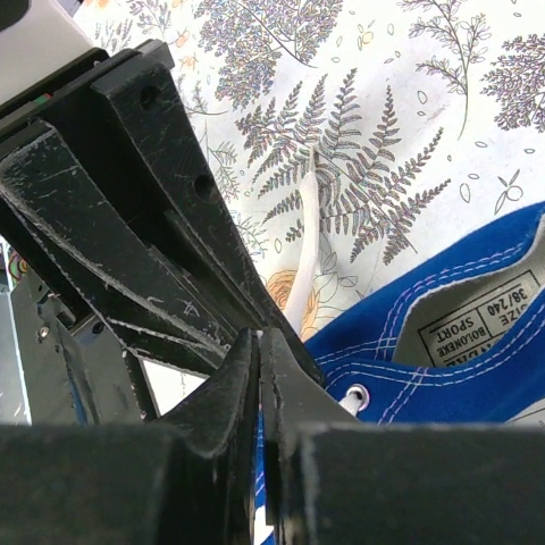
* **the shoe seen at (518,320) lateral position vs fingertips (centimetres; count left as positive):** -7
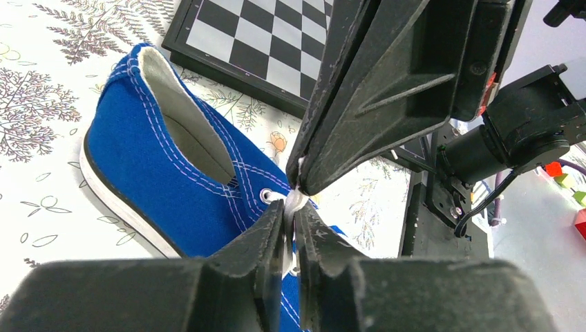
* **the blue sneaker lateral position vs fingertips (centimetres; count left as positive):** 5
